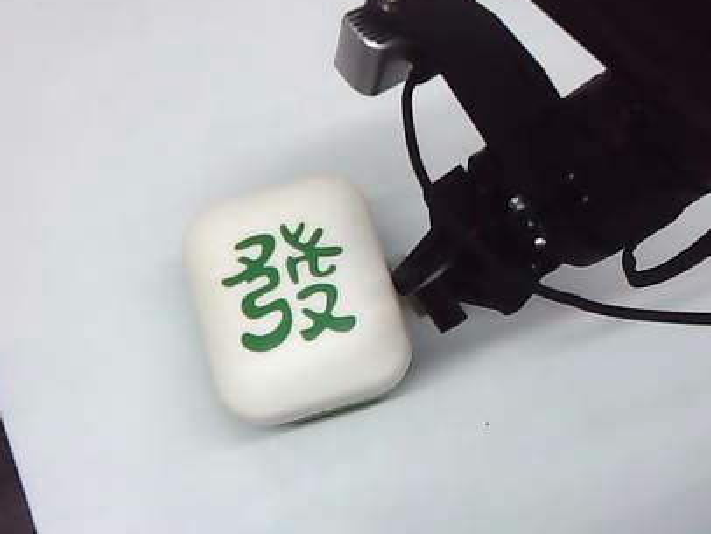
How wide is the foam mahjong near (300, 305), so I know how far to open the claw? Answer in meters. 0.084 m
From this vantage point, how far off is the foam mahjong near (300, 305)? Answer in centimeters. The camera is 33.8 cm from the foam mahjong near (300, 305).
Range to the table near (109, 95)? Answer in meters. Estimated at 0.422 m.
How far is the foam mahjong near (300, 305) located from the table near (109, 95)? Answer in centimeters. Around 18.1 cm, point to point.
